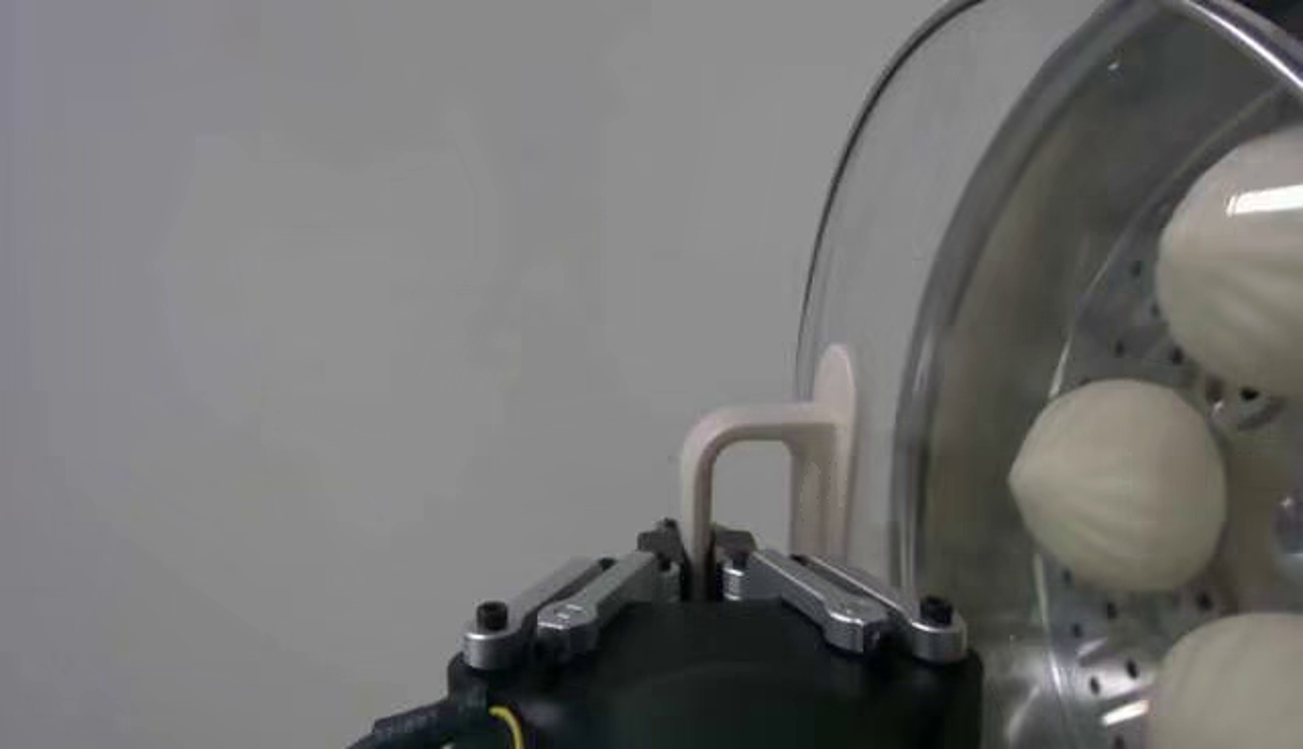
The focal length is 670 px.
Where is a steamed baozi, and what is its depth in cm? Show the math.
Position in the image: (1120, 487)
Edge pixels: (1079, 575), (1172, 389)
Span in pixels = √((1172 − 1079)² + (575 − 389)²) = 208 px
Physical span ≈ 7.5 cm
Depth = focal length × physical span ÷ span in pixels = 670 × 7.5 ÷ 208 = 24.2 cm
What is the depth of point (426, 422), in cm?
52.8
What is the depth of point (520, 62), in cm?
50.4
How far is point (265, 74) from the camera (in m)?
0.505
